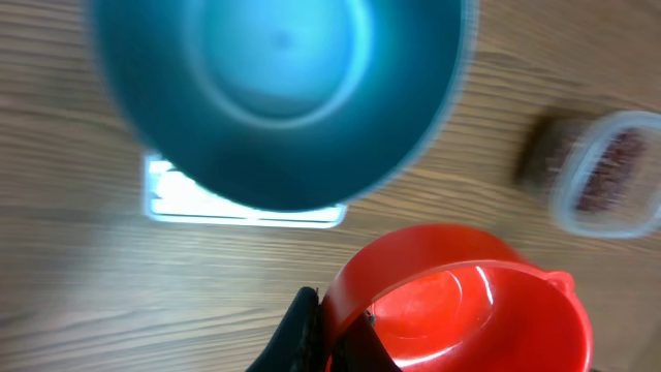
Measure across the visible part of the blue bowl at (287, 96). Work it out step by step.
Real size ≈ 15.7 cm
Edge pixels: (120, 105), (451, 105)
Size in pixels = 451 - 120 = 331 px
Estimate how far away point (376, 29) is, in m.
0.213
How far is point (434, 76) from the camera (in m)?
0.186
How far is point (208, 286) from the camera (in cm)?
29.7
